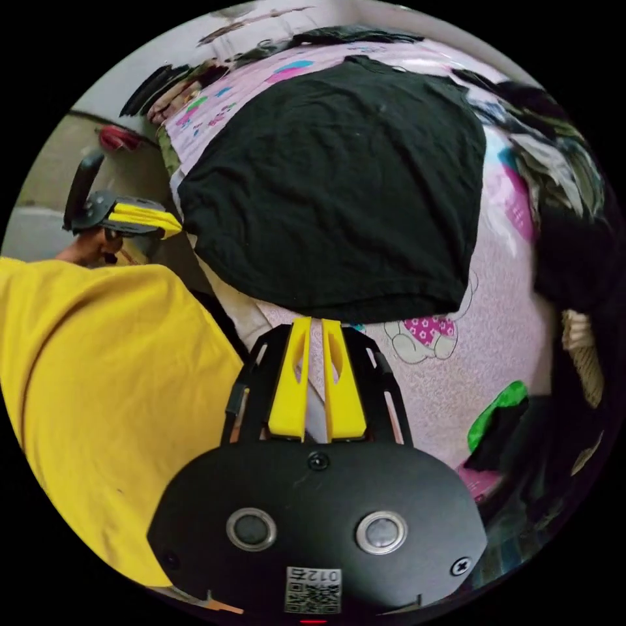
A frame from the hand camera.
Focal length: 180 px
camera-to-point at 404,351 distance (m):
0.235
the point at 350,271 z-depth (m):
0.247
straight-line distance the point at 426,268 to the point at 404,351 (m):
0.118
